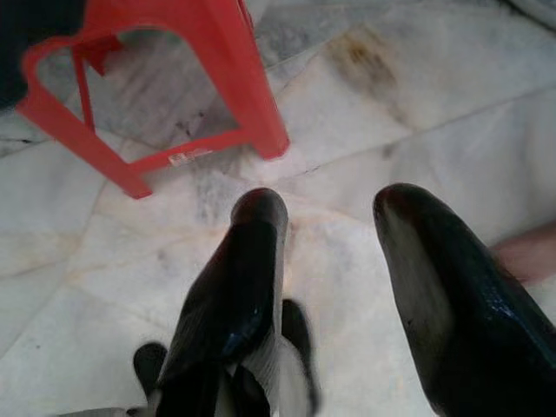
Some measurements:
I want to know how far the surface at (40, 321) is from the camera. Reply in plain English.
Its depth is about 668 mm.
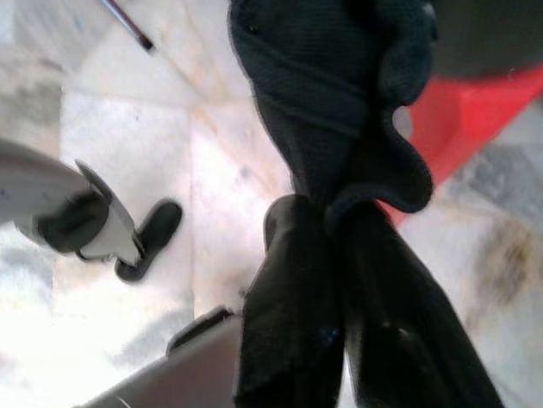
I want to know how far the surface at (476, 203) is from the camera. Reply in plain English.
Its depth is about 702 mm.
